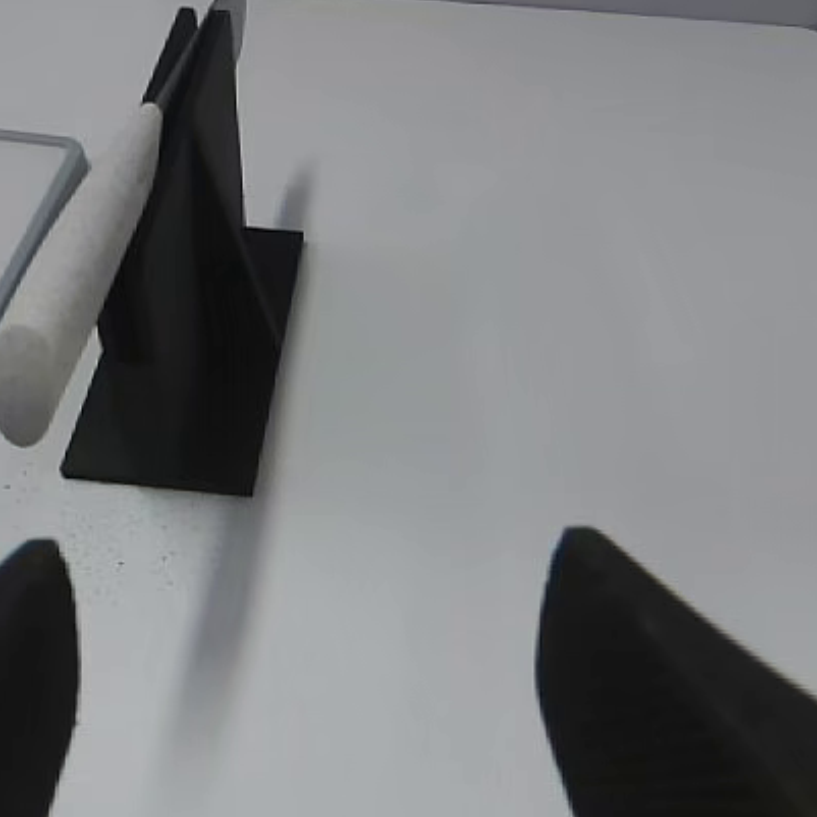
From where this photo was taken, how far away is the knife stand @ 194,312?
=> Approximately 0.397 meters.
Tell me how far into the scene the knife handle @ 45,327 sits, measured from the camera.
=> Approximately 0.256 meters.
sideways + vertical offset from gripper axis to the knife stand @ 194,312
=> Left by 0.043 meters; down by 0.057 meters.
